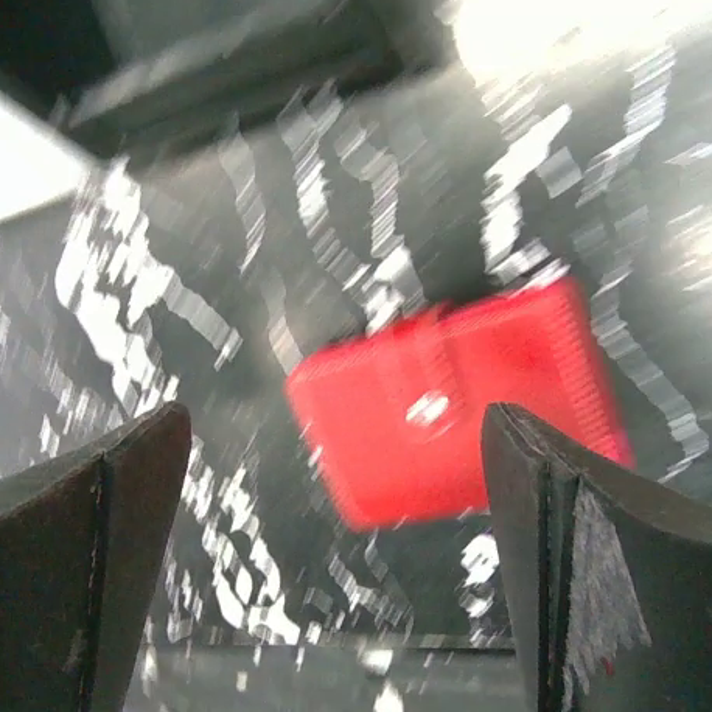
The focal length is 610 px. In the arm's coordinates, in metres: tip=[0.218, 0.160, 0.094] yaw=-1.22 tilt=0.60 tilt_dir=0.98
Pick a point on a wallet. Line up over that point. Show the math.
Wallet: at (389, 401)
Going straight down, the gripper lands at: (412, 324)
Offset right in the picture: about -0.006 m
Offset up in the picture: about -0.029 m
Picture right, in the arm's axes = (cos(yaw), sin(yaw)) = (cos(-1.22), sin(-1.22)) = (0.344, -0.939)
Picture up, in the arm's axes = (-sin(yaw), cos(yaw)) = (0.939, 0.344)
Move = offset right * picture right + offset up * picture up = -0.006 * (0.344, -0.939) + (-0.029) * (0.939, 0.344) = (-0.029, -0.004) m
Goal = tip + move = (0.218, 0.160) + (-0.029, -0.004) = (0.189, 0.156) m
Distance to move = sqrt((-0.029)^2 + (-0.004)^2) = 0.029 m
Lined up to begin with (within 0.02 m)? 0.029 >= 0.02, so no
